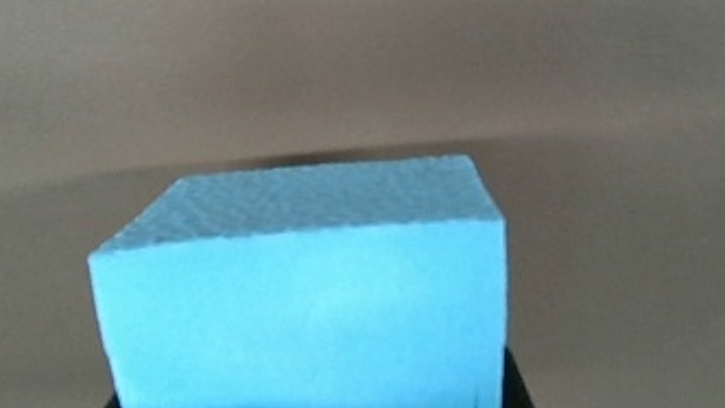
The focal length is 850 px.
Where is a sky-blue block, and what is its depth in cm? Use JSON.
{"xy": [306, 317], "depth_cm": 13.8}
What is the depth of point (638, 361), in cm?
23.4
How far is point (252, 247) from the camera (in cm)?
13.6
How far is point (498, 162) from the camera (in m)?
0.218
